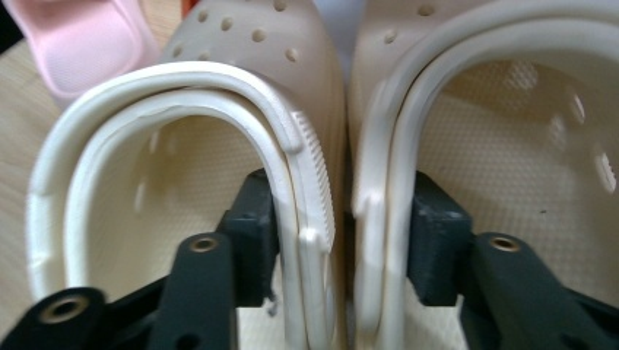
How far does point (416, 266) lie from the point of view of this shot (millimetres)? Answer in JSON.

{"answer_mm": 78}

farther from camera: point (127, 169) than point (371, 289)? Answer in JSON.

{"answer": true}

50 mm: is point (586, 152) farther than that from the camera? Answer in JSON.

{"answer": true}

